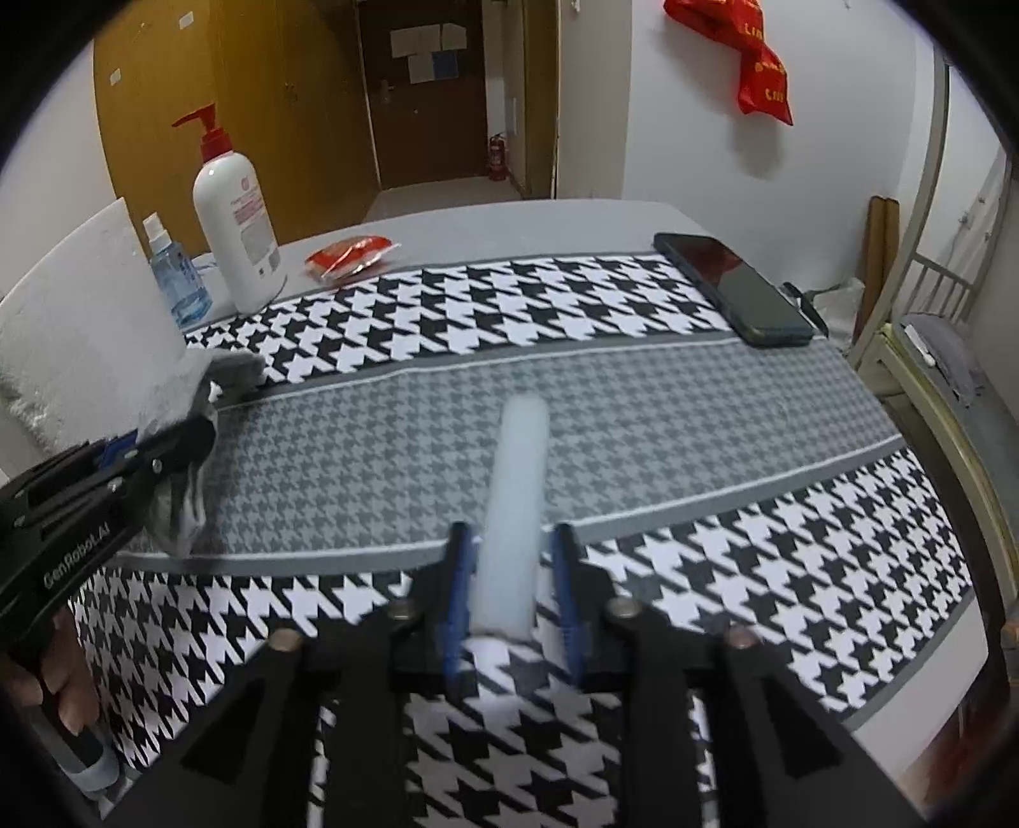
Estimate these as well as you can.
The width of the white foam stick at 504,599 is 1.9 cm.
Between the dark phone at 744,297 and the white foam stick at 504,599, the distance is 27.2 cm.
The range from the camera to the dark phone is 24.5 cm.
